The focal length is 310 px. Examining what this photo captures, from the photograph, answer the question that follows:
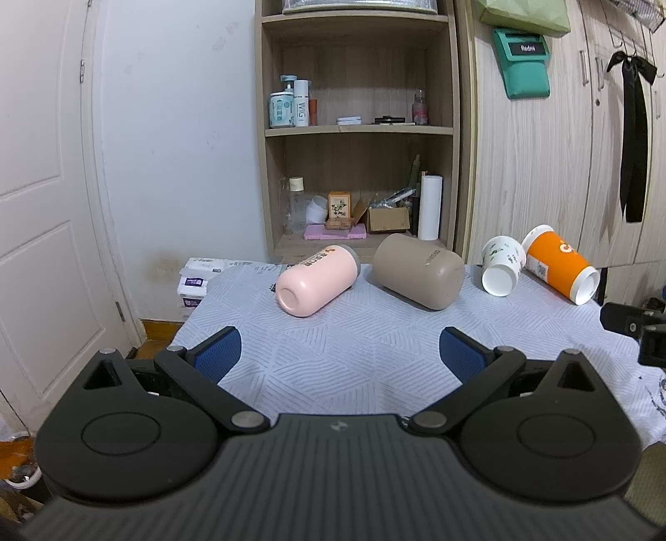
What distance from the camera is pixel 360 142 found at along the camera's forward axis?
946 mm

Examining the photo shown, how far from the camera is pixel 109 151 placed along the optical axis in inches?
39.75

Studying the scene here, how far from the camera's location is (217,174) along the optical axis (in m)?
1.065

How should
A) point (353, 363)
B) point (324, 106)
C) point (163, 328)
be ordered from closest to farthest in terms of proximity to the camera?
point (353, 363) → point (324, 106) → point (163, 328)

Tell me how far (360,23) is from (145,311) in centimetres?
148.9

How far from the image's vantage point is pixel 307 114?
2.370ft

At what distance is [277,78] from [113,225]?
0.994 m

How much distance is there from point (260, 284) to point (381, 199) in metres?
0.662

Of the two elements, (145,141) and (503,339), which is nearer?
(503,339)

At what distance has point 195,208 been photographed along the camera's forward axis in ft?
3.660

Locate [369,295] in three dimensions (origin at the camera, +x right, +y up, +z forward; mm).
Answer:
(43, -51, 411)

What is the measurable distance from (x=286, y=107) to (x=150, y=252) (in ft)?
3.035

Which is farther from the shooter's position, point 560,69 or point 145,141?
point 145,141

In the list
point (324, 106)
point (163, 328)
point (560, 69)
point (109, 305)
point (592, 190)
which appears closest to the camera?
point (560, 69)

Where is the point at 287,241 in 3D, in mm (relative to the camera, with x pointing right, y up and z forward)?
(-137, 43, 859)

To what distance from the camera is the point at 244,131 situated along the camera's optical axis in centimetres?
100.4

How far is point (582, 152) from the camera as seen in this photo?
59.9 cm

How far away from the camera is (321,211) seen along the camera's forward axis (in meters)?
0.944

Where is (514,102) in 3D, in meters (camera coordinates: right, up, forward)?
(0.416, 0.362, 0.574)

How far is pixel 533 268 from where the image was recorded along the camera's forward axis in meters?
0.430

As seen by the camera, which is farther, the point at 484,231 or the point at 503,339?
the point at 484,231

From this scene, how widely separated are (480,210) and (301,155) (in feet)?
1.898

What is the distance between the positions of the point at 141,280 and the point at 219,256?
458mm
